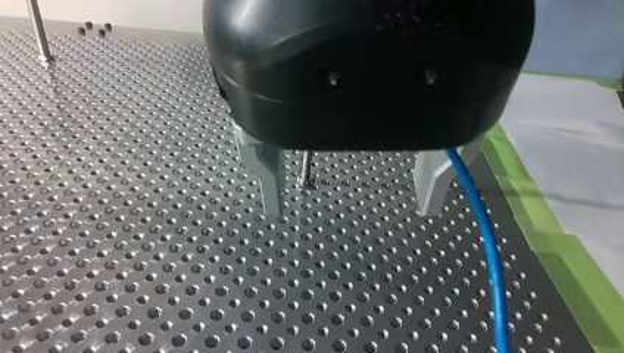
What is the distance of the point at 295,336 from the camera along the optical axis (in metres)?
0.289

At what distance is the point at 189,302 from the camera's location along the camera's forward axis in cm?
30.1

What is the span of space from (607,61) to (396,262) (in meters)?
0.753

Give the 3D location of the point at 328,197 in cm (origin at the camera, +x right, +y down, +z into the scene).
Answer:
(1.1, 0.7, 41.2)

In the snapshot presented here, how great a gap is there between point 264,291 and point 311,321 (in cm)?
3.9

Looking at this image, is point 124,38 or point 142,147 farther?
point 124,38

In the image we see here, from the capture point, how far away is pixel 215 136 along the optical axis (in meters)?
0.480

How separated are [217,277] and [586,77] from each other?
77.0cm

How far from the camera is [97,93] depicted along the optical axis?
0.529 m

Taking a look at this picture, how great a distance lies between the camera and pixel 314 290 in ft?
1.051

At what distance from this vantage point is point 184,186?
40.2 centimetres

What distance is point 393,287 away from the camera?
0.331m

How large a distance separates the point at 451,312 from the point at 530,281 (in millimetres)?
81

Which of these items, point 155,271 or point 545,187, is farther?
point 545,187

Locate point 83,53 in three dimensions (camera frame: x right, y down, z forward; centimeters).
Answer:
(-32.2, -18.9, 61.8)

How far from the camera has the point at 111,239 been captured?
13.64 inches

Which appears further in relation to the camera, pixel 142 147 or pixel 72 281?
pixel 142 147
